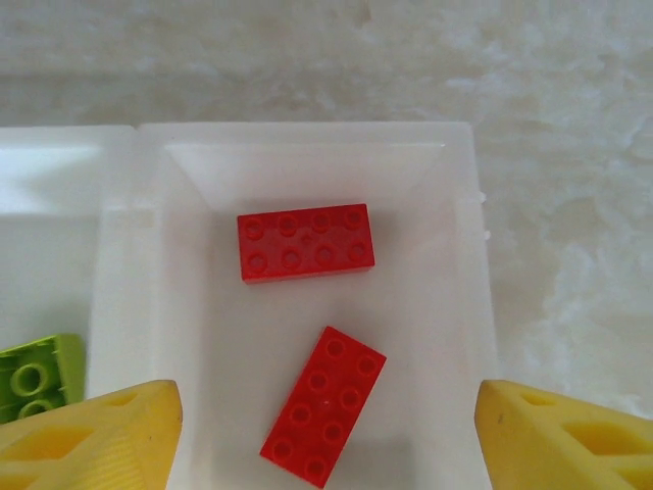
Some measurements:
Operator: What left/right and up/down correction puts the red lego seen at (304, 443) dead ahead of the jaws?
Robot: Left: 0.4in, down: 3.1in
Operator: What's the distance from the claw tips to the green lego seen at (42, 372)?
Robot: ~5.8in
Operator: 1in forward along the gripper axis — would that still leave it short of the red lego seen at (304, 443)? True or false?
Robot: True
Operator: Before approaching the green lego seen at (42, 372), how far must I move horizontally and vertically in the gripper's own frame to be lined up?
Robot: Left: 4.9in, down: 2.0in
